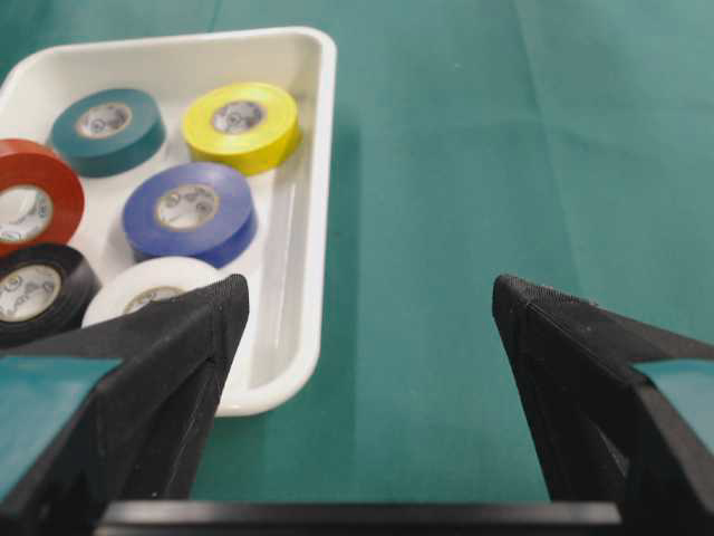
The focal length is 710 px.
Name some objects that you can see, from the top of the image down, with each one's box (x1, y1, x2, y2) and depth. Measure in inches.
white plastic tray: [0, 28, 336, 415], 14.0 in
yellow tape roll: [183, 83, 300, 174], 17.8 in
blue tape roll: [51, 88, 165, 176], 18.8 in
red tape roll: [0, 140, 85, 255], 15.5 in
blue tape roll: [123, 163, 257, 267], 16.7 in
black tape roll: [0, 243, 99, 348], 14.8 in
white tape roll: [83, 257, 221, 327], 14.4 in

